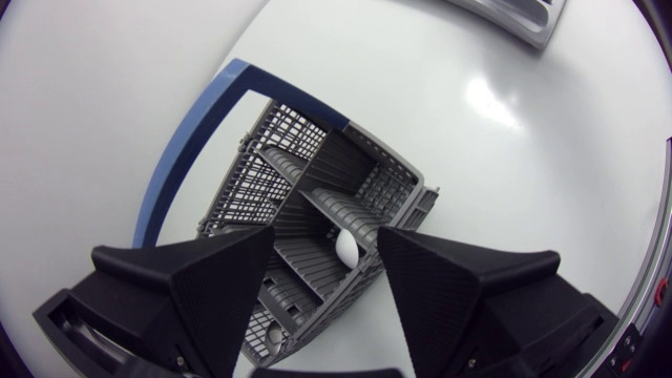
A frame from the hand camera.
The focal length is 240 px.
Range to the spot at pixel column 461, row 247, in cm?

I'd say 6 centimeters.

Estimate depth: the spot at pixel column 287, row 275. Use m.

Roughly 0.22 meters from the viewpoint.

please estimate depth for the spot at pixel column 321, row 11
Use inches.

Approximately 15 inches.

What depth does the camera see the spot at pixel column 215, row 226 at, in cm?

Close to 24 centimeters.

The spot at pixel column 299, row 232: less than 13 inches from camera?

Yep

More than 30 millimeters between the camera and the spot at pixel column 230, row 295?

Yep

